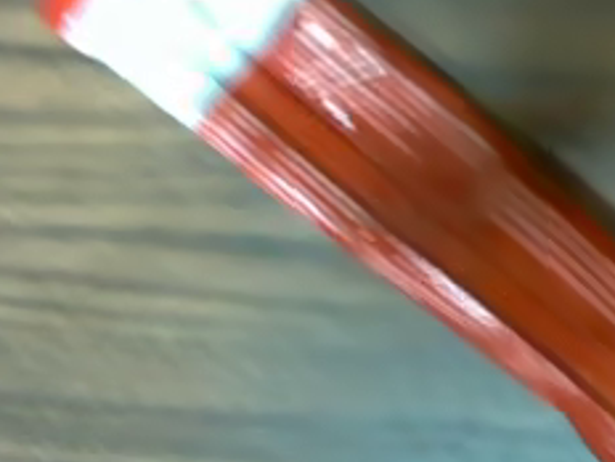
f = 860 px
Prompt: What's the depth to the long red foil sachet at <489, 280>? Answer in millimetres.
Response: 134 millimetres

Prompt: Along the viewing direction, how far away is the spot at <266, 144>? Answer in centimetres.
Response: 13.9 centimetres

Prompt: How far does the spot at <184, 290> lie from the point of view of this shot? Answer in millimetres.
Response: 154 millimetres

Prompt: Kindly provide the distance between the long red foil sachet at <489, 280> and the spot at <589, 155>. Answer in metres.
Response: 0.025 metres

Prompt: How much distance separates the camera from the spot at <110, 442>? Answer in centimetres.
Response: 16.9 centimetres

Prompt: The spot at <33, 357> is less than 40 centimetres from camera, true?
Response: Yes

